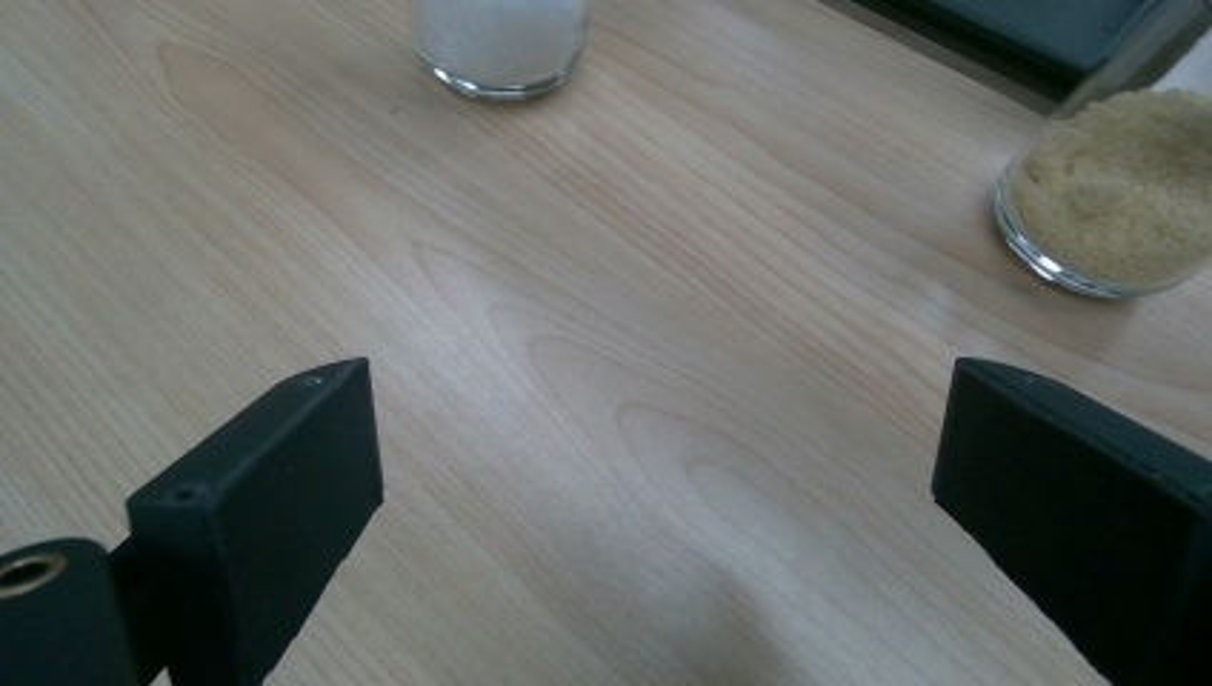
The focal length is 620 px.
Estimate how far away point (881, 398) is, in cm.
16.6
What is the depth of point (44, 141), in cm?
18.4
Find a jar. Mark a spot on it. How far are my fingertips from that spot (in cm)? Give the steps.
Where the fingertips would meet: pixel (654, 378), depth ≈ 11.2 cm
Jar: pixel (498, 47), depth ≈ 19.1 cm
Forward = object depth − fingertip depth = 19.1 − 11.2 = 7.9 cm
Right of the fingertips ≈ -4.2 cm
Down from the fingertips ≈ -9.8 cm
Distance = √(forward² + right² + down²) = √(7.9² + (-4.2)² + (-9.8)²) = 13.3 cm
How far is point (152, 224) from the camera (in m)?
0.17
